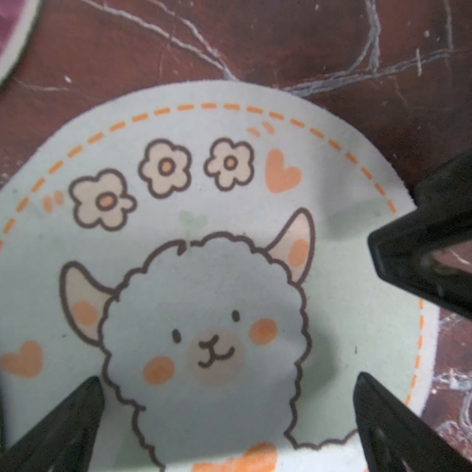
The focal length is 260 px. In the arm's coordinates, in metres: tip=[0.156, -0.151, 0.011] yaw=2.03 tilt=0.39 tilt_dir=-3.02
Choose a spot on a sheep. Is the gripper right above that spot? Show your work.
Sheep: pixel (218, 286)
Spot straight below the gripper: (225, 373)
Gap right in the image ≈ -0.002 m
Gap up in the image ≈ 0.032 m
Image right, in the arm's axes = (cos(yaw), sin(yaw)) = (cos(2.03), sin(2.03)) = (-0.443, 0.896)
Image up, in the arm's axes = (-sin(yaw), cos(yaw)) = (-0.896, -0.443)
Move = gap right × image right + gap up × image up = -0.002 × (-0.443, 0.896) + 0.032 × (-0.896, -0.443) = (-0.028, -0.016) m
Target = tip + move = (0.156, -0.151) + (-0.028, -0.016) = (0.128, -0.167) m
Length of the move = √((-0.028)² + (-0.016)²) = 0.032 m
Lined up (within 0.02 m)? 0.032 ≥ 0.02, so no
